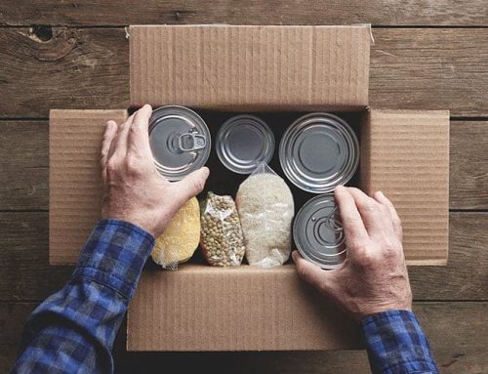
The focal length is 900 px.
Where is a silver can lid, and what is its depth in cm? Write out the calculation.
Position in the image: (319, 152)
Edge pixels: (283, 171), (355, 135)
Apparent size = sqrt((355 - 283)**2 + (171 - 135)**2) = 80 px
Actual size ~ 10.3 cm
Distance = focal length * actual size / apparent size = 900 * 10.3 / 80 = 115.9 cm
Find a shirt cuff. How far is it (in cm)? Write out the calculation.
Position in the image: (115, 256)
Edge pixels: (73, 279), (142, 229)
Apparent size = sqrt((142 - 73)**2 + (279 - 229)**2) = 85 px
Actual size ~ 9.9 cm
Distance = focal length * actual size / apparent size = 900 * 9.9 / 85 = 104.8 cm
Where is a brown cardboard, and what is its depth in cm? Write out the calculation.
Position in the image: (252, 87)
Edge pixels: (50, 260), (445, 113)
Apparent size = sqrt((445 - 50)**2 + (260 - 113)**2) = 421 px
Actual size ~ 51.5 cm
Distance = focal length * actual size / apparent size = 900 * 51.5 / 421 = 110.1 cm
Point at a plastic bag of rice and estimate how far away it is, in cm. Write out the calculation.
Position in the image: (265, 217)
Edge pixels: (262, 164), (269, 266)
Apparent size = sqrt((269 - 262)**2 + (266 - 164)**2) = 102 px
Actual size ~ 13.0 cm
Distance = focal length * actual size / apparent size = 900 * 13.0 / 102 = 114.7 cm
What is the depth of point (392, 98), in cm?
138.2
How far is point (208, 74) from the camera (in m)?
1.10
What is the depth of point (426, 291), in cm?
138.3
